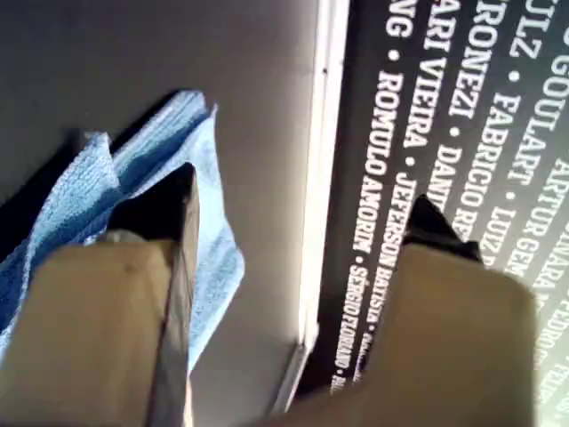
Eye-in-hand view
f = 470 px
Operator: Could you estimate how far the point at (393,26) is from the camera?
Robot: 51.5 cm.
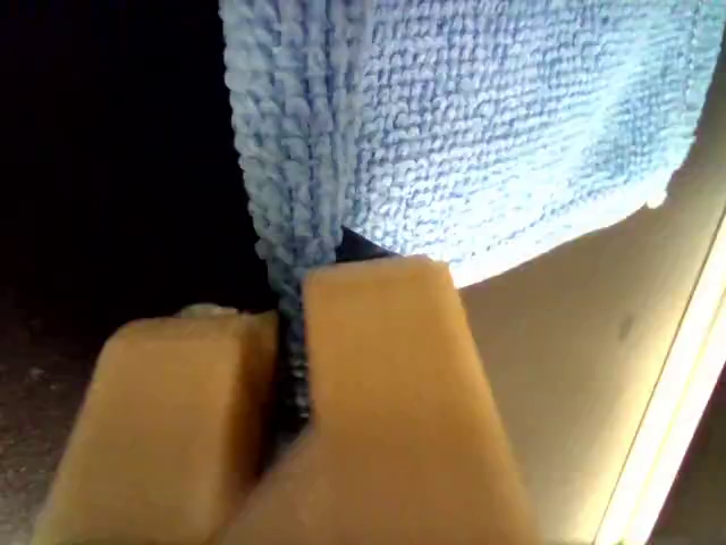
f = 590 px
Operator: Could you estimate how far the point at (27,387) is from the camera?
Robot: 12.0 cm.
